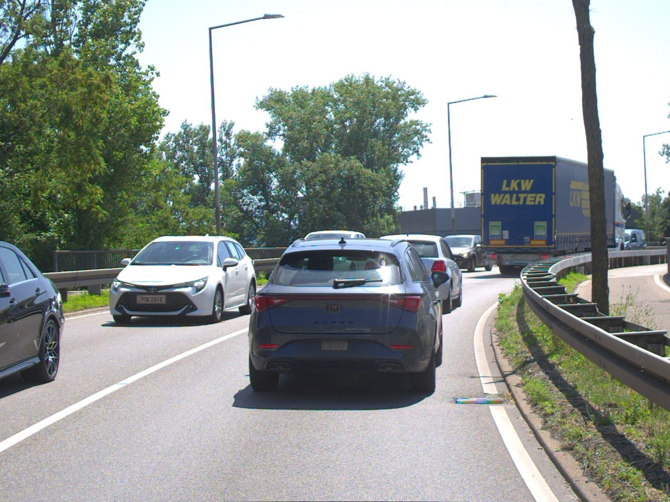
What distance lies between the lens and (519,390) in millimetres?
13512

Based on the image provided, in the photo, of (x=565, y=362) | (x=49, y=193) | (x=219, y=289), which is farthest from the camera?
(x=49, y=193)

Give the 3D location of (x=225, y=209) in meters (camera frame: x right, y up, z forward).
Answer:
(-3.71, 1.39, 48.78)

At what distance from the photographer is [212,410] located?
12.2 meters

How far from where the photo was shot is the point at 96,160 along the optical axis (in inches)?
1326

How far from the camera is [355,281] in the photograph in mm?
12407

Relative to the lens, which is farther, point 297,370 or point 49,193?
point 49,193

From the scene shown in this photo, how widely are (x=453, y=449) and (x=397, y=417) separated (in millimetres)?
1757

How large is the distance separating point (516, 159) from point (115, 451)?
3927 centimetres

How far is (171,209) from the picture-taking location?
4819 cm

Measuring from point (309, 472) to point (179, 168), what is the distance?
1511 inches

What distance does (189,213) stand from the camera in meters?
48.2

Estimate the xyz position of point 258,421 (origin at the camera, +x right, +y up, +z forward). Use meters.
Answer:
(-0.61, -1.36, 11.49)

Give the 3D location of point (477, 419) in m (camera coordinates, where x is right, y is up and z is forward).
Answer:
(1.15, -1.35, 11.61)

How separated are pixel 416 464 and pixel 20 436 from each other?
3128 mm

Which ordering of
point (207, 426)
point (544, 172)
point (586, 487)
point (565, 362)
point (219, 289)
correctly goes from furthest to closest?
point (544, 172), point (219, 289), point (565, 362), point (207, 426), point (586, 487)

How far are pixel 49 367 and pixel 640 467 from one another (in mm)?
7788

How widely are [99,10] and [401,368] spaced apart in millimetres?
30758

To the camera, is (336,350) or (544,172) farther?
(544,172)

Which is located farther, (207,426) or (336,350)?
(336,350)

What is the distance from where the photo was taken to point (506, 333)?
19705 mm

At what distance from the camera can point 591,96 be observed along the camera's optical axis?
16.9 meters

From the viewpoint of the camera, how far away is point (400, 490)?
8428 millimetres
